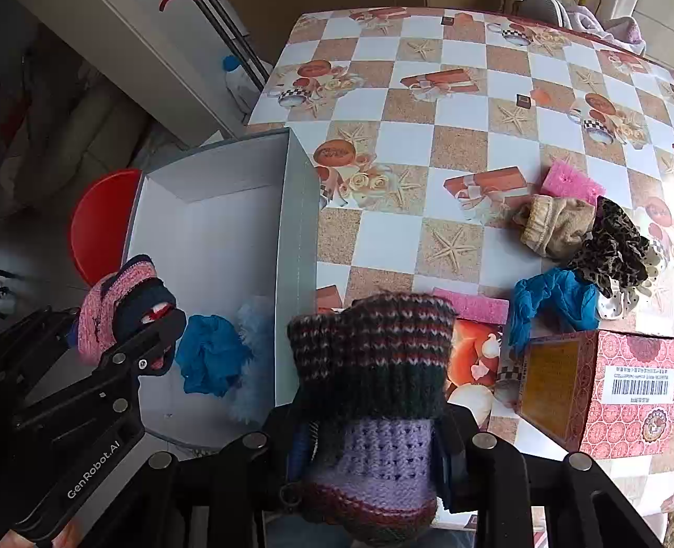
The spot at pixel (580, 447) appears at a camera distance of 120 mm.
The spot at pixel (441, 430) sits 81 mm from the camera.
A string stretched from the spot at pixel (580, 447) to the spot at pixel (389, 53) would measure 511 mm.
